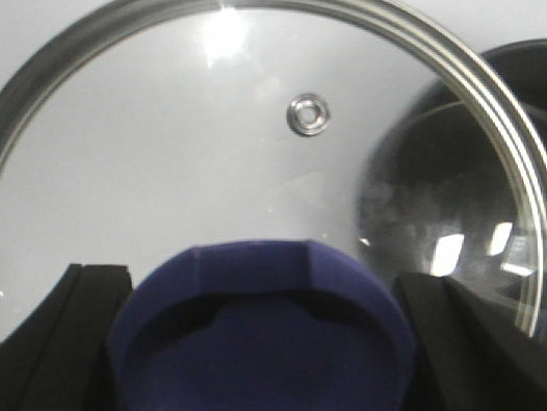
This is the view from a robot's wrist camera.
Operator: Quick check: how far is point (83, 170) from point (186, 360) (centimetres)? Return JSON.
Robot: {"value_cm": 26.3}
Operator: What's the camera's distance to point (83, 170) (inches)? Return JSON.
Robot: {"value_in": 12.8}
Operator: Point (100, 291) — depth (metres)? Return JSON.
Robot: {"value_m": 0.099}
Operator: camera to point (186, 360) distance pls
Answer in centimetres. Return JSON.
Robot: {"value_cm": 8.9}
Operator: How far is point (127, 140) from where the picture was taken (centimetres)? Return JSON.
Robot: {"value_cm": 32.4}
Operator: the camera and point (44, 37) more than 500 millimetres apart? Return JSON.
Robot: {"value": false}
